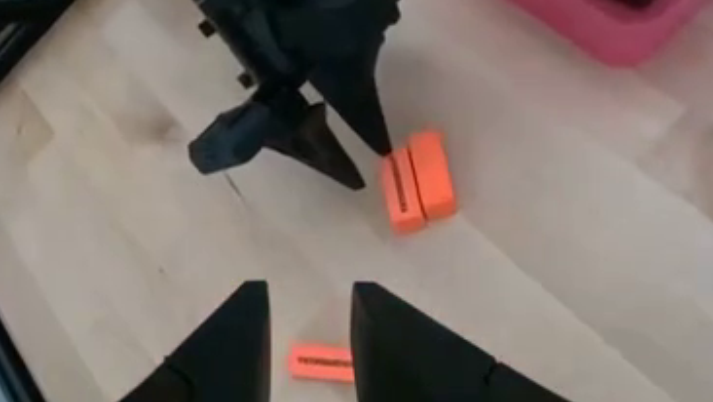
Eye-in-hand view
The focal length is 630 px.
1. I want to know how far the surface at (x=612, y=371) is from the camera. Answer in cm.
38 centimetres
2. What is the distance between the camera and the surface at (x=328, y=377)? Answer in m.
0.41 metres
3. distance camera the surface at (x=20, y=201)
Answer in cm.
54 centimetres
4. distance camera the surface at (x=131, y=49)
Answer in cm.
56 centimetres
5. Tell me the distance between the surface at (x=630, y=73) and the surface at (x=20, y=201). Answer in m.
0.50 metres
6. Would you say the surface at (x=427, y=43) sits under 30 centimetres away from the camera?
nope
